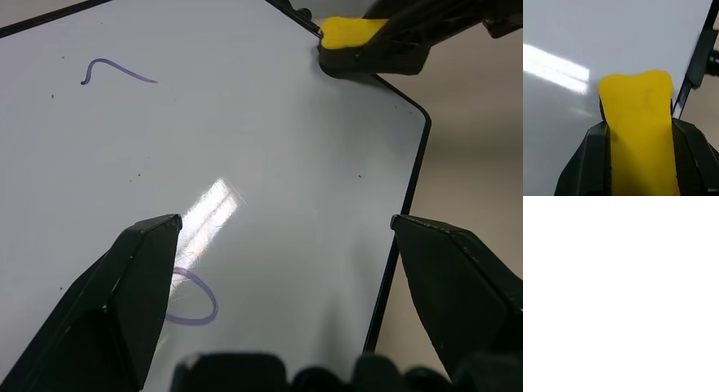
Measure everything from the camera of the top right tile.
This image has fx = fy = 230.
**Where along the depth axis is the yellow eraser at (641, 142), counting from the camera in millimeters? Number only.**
90

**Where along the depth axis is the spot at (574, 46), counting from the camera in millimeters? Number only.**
126

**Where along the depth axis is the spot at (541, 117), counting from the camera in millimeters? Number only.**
117

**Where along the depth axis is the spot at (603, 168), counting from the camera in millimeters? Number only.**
67

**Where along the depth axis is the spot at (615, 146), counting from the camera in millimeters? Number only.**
90

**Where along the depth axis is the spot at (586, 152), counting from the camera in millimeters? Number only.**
73

